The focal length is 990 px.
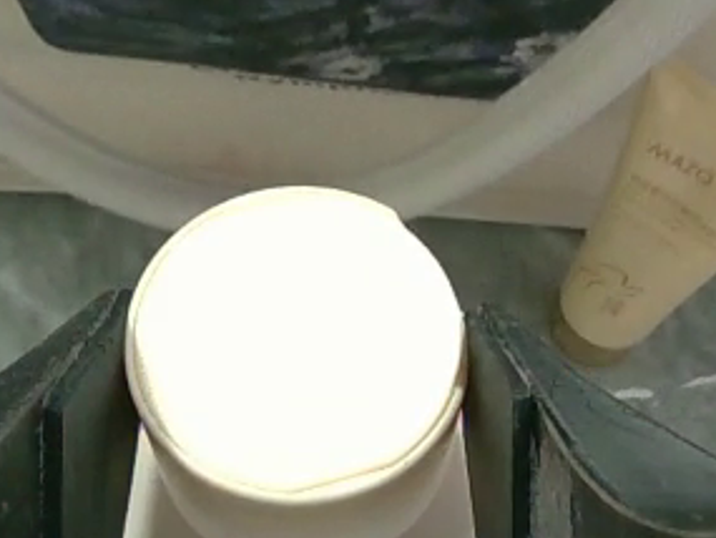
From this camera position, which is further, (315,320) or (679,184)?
(679,184)

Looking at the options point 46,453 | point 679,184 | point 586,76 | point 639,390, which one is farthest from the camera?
point 639,390

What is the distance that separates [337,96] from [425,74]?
0.029 m

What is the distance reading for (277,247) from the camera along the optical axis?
0.138 m

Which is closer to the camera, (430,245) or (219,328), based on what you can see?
(219,328)

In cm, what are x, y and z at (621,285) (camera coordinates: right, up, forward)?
(8.2, -0.5, 30.8)

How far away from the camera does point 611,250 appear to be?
303 millimetres

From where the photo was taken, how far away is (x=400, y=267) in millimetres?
136

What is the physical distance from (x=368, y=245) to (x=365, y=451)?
0.097 feet

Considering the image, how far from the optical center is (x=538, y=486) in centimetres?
9.9

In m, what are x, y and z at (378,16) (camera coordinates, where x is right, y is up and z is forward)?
(0.005, 0.067, 0.257)

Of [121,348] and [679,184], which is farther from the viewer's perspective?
[679,184]

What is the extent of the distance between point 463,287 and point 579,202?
55mm

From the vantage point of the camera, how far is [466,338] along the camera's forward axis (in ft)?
0.434

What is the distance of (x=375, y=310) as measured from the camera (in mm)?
132

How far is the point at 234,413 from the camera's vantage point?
12.5 centimetres

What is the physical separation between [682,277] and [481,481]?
0.585 feet

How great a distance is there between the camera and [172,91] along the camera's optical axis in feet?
0.976

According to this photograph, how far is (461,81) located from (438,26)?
33mm

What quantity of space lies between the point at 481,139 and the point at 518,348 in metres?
0.126

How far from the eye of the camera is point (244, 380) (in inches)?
4.99

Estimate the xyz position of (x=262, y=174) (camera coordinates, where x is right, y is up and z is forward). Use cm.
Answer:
(-3.2, 3.2, 33.4)

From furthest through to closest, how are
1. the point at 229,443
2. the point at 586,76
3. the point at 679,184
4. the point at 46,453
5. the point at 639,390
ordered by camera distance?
the point at 639,390, the point at 679,184, the point at 586,76, the point at 229,443, the point at 46,453
